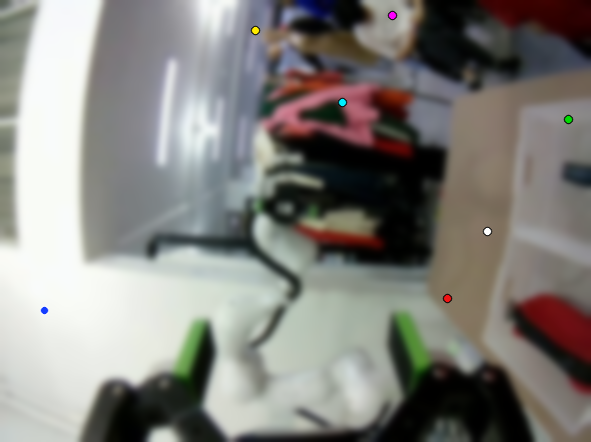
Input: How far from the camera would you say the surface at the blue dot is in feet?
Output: Approximately 5.0 ft
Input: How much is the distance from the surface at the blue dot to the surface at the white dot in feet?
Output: Approximately 7.1 ft
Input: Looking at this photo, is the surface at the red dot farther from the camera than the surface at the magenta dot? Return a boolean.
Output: False
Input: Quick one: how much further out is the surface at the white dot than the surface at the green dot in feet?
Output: Approximately 0.9 ft
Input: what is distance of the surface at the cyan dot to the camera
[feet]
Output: Approximately 5.6 ft
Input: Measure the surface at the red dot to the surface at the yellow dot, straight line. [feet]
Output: Approximately 18.1 ft
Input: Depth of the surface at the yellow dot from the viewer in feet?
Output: Approximately 16.2 ft
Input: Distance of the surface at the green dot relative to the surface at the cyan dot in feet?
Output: Approximately 4.6 ft
